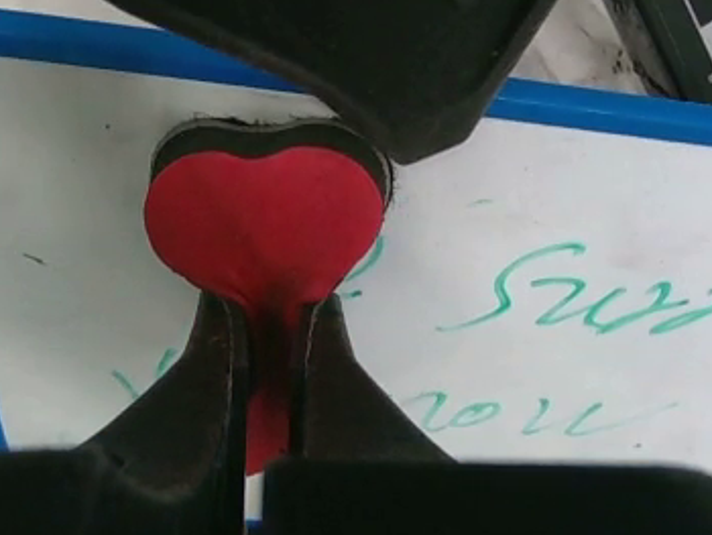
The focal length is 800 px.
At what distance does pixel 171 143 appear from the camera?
0.399 feet

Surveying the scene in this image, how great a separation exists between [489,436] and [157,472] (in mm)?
170

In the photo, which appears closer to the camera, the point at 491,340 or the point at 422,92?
the point at 422,92

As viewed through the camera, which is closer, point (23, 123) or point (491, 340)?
point (23, 123)

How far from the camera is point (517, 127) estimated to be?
12.7 cm

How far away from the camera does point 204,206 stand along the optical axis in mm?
121

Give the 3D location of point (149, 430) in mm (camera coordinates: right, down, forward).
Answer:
(-22, 17, 86)

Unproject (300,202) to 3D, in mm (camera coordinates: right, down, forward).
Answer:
(-9, -10, 121)

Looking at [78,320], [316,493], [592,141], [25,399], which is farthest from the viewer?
[25,399]

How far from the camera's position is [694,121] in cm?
12.9

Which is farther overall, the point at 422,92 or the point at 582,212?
the point at 582,212

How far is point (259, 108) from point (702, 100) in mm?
217

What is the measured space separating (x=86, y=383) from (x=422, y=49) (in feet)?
0.457

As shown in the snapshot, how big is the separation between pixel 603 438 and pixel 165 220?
15.9 centimetres

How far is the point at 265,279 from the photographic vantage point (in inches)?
4.99

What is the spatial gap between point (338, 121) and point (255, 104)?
13 millimetres

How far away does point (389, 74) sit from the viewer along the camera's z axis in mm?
101

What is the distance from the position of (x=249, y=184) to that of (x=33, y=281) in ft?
0.229

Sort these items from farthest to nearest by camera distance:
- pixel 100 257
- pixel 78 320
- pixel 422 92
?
pixel 78 320
pixel 100 257
pixel 422 92

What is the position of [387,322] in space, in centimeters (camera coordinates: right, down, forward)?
(0.7, 1.2, 17.9)

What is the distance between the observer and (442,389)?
0.681 ft

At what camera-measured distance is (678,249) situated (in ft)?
0.524

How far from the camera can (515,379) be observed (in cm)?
20.5
